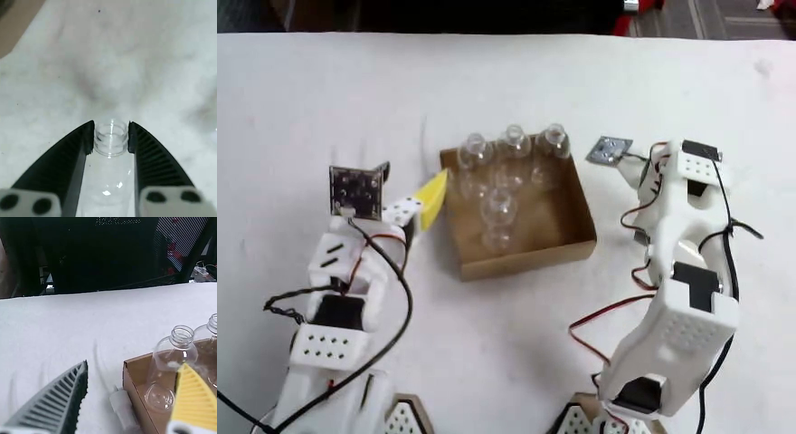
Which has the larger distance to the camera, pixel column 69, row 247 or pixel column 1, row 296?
Of pixel column 69, row 247 and pixel column 1, row 296, the one farther from the camera is pixel column 1, row 296.
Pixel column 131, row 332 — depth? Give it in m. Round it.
The estimated depth of pixel column 131, row 332 from the camera is 0.38 meters.
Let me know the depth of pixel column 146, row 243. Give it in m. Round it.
The picture puts pixel column 146, row 243 at a depth of 0.56 meters.
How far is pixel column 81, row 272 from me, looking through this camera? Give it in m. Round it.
The z-distance from the camera to pixel column 81, row 272 is 0.61 meters.
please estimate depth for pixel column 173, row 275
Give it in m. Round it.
Seen from the camera, pixel column 173, row 275 lies at a depth of 0.64 meters.
